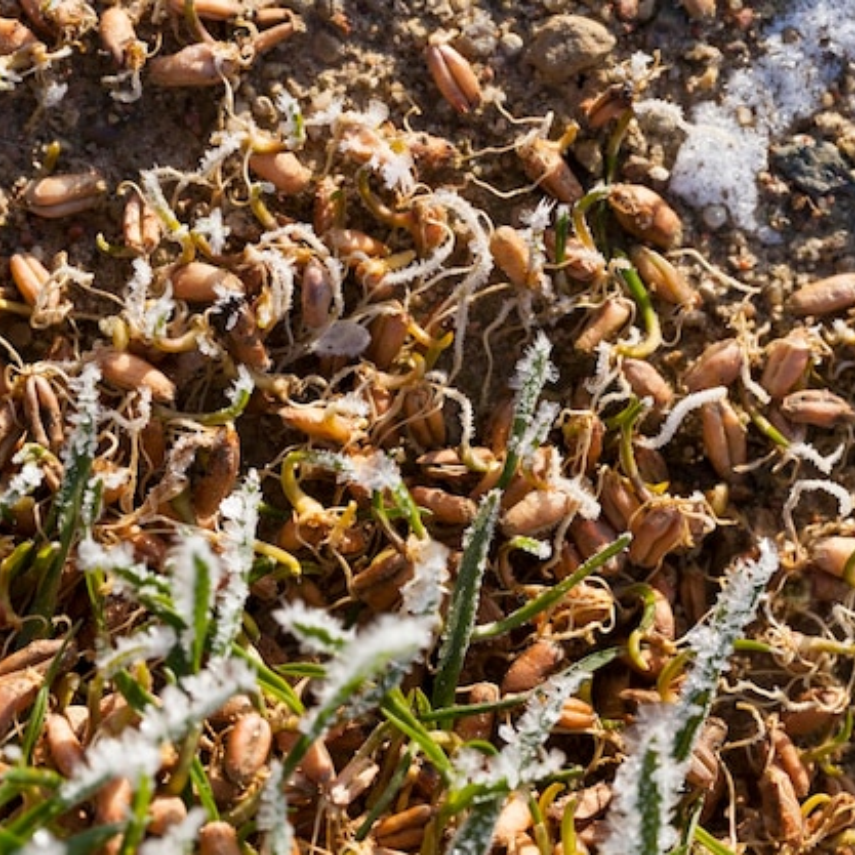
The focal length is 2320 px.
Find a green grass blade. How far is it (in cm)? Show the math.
Pixel: (464, 599)
Opposite edges: (439, 706), (493, 491)
Size in pixels = sqrt((493 - 439)^2 + (706 - 491)^2) = 222 px
True size: about 1.8 cm
Distance = focal length * true size / size in pixels = 2320 * 1.8 / 222 = 18.8 cm
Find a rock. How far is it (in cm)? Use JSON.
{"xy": [568, 48], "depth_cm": 19.9}
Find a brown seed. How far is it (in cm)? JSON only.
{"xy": [216, 472], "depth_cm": 18.6}
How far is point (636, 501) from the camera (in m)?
0.192
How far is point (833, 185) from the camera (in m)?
0.202
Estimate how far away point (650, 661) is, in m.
0.190
